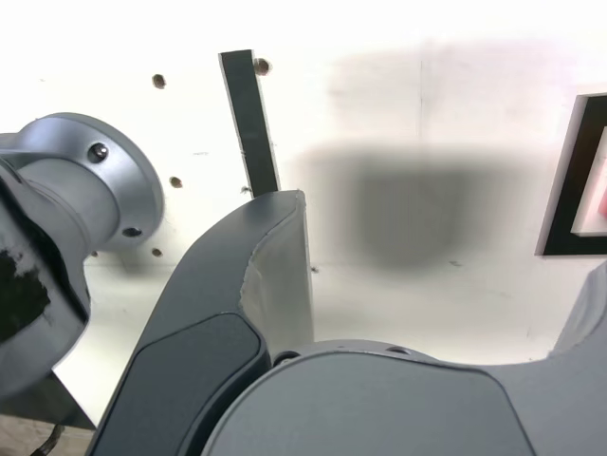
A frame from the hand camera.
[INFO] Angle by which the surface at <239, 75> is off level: 1 degree
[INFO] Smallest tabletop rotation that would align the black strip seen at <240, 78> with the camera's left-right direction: 82 degrees
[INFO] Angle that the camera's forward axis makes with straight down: 34 degrees
